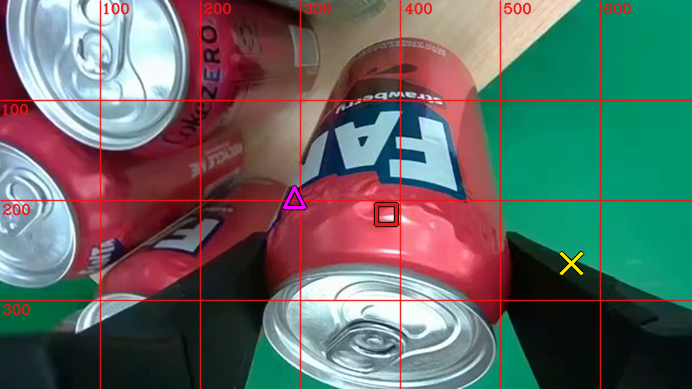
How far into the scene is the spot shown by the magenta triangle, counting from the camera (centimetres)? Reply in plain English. The photo places the spot shown by the magenta triangle at a depth of 9.7 cm.
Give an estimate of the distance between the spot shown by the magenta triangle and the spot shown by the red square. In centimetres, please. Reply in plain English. Taking depth into account, the spot shown by the magenta triangle and the spot shown by the red square are 2.6 cm apart.
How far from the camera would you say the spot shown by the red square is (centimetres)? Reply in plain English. The spot shown by the red square appears at a camera distance of 8.4 cm.
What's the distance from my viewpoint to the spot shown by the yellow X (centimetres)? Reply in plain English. The distance from the camera to the spot shown by the yellow X is 8.4 cm.
